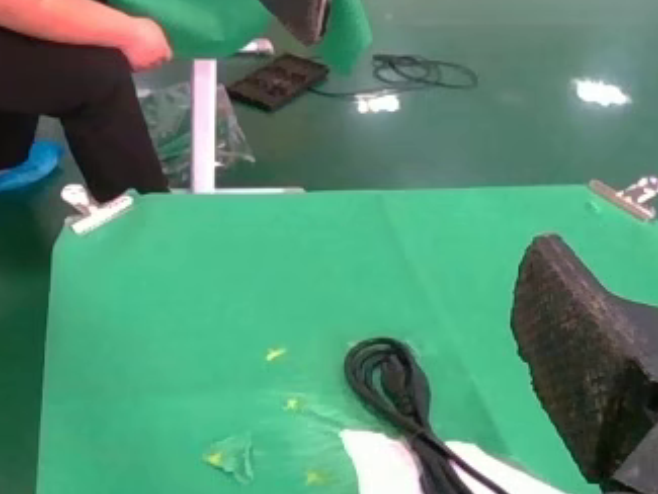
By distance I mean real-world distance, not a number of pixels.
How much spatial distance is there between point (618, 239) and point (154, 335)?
0.47m

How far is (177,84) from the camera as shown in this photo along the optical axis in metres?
2.54

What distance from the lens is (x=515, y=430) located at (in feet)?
2.27

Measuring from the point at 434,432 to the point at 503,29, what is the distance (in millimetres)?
2608

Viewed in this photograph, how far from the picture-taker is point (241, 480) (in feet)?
2.02

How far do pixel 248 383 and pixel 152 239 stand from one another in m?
0.20

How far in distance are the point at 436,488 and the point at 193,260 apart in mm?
314

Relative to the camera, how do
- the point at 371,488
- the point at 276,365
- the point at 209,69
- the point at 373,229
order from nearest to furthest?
the point at 371,488 → the point at 276,365 → the point at 373,229 → the point at 209,69

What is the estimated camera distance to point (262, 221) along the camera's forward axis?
34.37 inches

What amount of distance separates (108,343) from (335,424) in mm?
193

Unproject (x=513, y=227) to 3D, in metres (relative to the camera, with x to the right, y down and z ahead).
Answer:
(0.175, -0.020, 0.914)

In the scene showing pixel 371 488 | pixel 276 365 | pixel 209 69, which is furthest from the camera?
pixel 209 69

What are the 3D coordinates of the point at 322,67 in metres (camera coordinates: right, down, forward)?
(-0.028, -0.553, 2.742)

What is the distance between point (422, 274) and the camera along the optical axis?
0.83m

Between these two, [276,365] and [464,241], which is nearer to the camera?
[276,365]

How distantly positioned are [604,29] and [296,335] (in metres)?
2.70

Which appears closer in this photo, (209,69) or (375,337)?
(375,337)

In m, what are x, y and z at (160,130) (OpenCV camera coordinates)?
(-0.454, -0.313, 2.326)

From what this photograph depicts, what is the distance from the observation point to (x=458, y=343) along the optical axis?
76.3cm

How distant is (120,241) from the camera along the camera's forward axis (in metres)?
0.82

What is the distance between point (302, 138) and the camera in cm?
241.2

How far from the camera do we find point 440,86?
2.73 metres
